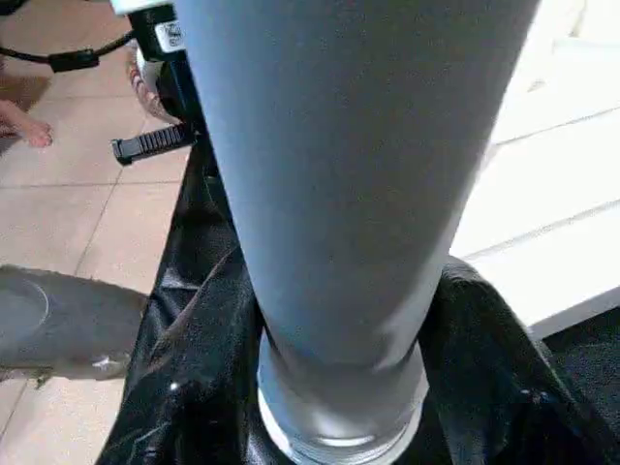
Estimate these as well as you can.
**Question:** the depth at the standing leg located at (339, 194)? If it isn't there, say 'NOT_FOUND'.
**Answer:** Roughly 53 millimeters.

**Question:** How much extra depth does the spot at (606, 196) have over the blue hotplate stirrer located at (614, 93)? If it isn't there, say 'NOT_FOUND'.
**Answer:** NOT_FOUND

